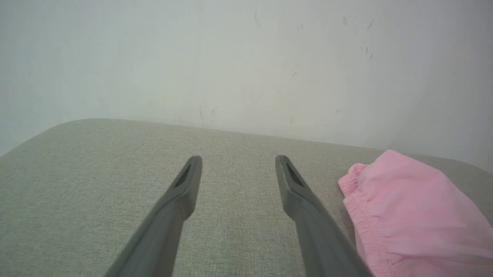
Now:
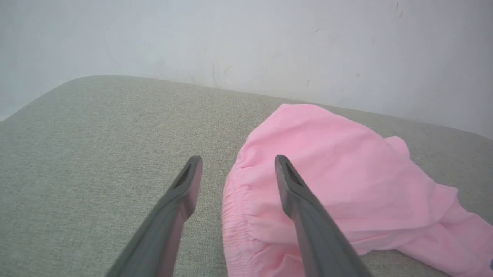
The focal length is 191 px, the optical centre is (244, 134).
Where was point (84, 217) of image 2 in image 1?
[49, 276]
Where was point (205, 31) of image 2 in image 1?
[192, 76]
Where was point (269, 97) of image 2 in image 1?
[253, 137]
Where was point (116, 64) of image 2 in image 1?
[106, 106]
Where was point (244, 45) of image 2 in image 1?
[229, 88]
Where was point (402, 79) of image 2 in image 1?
[380, 113]
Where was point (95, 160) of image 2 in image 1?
[68, 211]
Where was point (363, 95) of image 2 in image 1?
[346, 130]
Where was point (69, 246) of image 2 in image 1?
out of view
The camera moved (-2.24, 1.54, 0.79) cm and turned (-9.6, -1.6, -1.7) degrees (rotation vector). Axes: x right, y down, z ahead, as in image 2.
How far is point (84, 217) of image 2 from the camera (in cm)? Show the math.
Match in image 1: (49, 276)
Lens distortion: too large to triangulate
Estimated depth ≈ 16.1 cm
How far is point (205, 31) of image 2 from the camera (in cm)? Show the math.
Match in image 1: (192, 76)
Lens distortion: small
With the camera's turn undone = (192, 76) rotated by (9.6, 1.6, 1.7) degrees = (197, 38)
Shift in x = 197 − 205 = -8 px, too small to triangulate
Estimated depth ≈ 46.5 cm
